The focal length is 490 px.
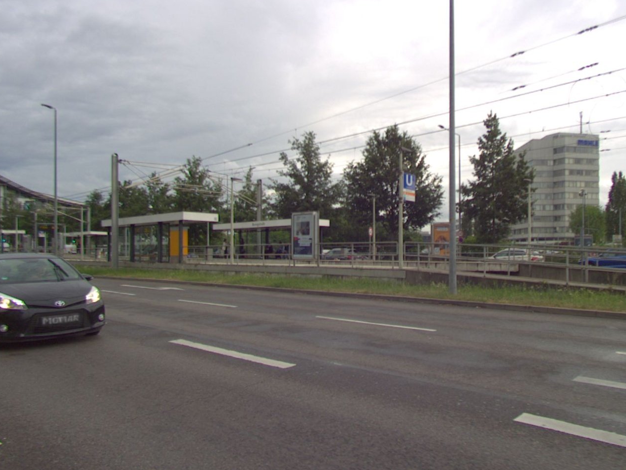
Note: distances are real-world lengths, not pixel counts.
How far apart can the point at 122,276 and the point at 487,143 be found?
2888cm

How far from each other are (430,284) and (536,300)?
445 centimetres

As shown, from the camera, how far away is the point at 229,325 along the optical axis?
33.3ft

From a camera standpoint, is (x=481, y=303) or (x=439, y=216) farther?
(x=439, y=216)

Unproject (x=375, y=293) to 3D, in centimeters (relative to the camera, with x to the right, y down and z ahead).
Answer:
(185, 167, 1431)

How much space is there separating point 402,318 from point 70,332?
6.21 metres

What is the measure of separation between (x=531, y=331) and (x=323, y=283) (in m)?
9.82

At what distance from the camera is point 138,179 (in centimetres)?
3322

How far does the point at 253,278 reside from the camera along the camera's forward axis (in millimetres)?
20586

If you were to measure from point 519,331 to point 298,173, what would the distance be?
48.6 metres

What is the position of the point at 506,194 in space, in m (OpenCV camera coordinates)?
(15.40, -3.14, 38.02)

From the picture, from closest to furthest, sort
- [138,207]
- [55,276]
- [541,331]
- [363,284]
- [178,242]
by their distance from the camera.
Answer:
[541,331]
[55,276]
[363,284]
[178,242]
[138,207]

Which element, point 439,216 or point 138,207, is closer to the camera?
point 439,216

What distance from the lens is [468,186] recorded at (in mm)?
39453

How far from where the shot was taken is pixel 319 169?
54.0 metres

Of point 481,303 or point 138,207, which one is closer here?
point 481,303

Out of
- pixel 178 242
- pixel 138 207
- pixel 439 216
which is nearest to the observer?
pixel 178 242

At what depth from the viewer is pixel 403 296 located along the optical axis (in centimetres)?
1352

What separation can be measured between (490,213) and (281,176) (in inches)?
1028

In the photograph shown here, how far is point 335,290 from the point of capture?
15.8m

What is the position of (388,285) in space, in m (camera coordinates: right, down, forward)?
(2.40, 1.57, 15.50)

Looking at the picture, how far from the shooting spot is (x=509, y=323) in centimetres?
911

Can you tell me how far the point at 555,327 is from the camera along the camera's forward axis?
851 cm
